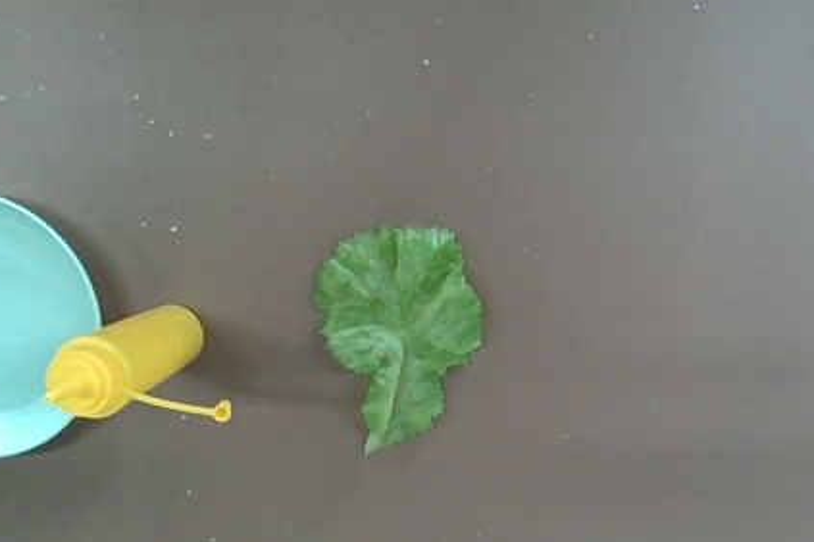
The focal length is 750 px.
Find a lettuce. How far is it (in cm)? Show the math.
Pixel: (397, 302)
Endpoints: (371, 234), (437, 416)
Span in pixels = sqrt((437 - 371)^2 + (416 - 234)^2) = 194 px
Real span ≈ 14.3 cm
Depth = focal length * real span / span in pixels = 750 * 14.3 / 194 = 55.3 cm
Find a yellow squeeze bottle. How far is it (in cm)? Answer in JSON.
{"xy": [102, 369], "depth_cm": 40.6}
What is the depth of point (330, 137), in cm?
52.8
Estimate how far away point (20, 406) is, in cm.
56.2
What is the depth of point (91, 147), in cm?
53.4
